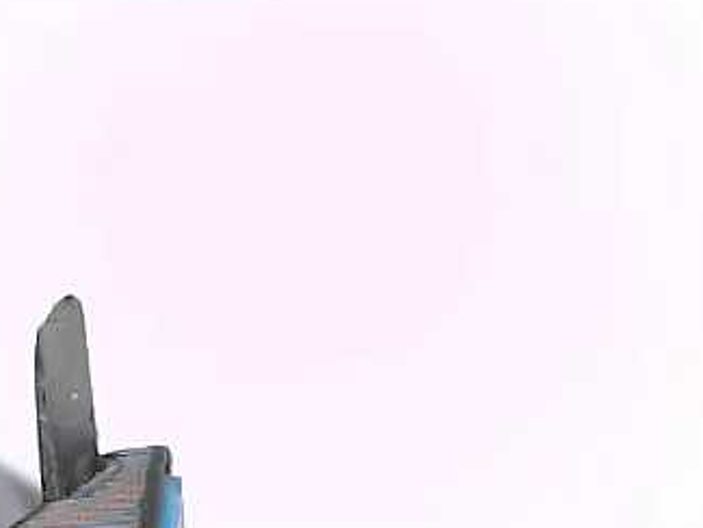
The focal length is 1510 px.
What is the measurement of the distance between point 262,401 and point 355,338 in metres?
0.03

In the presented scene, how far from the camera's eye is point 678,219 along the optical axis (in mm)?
386

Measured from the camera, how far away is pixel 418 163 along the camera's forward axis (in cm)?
40.2

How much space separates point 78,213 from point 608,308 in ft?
0.48

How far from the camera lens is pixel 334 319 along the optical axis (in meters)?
0.39

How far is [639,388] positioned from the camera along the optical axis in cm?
37.3

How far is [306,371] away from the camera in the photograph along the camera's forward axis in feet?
1.27

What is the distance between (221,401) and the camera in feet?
1.28

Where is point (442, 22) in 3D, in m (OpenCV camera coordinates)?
(0.026, -0.067, 0.414)

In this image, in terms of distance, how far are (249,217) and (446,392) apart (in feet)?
0.24

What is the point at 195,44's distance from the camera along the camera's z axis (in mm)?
424

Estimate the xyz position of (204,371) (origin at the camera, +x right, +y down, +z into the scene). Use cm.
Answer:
(-3.9, 2.8, 39.2)

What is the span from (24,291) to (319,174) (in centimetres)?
8.8

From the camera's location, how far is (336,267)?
15.60 inches

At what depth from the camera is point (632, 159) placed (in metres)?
0.39

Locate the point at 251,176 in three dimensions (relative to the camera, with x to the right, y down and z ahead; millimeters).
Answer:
(-27, -24, 408)

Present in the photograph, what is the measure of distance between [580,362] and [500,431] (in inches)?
1.07
